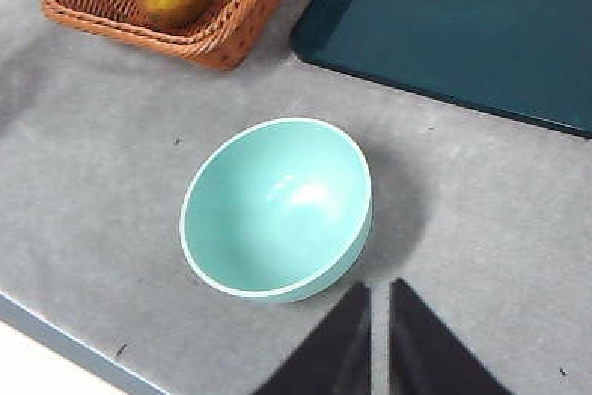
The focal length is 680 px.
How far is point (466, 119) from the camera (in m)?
0.471
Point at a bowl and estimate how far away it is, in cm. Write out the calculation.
Location: (277, 208)
Endpoints: (181, 210), (372, 210)
Size in pixels = 372 − 181 = 191 px
Real size ≈ 11.8 cm
Distance from the camera = focal length × real size / size in pixels = 680 × 11.8 / 191 = 42.0 cm
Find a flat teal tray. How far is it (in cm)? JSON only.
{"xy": [494, 20], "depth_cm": 50.7}
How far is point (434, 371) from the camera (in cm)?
8.8
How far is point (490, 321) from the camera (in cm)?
39.2
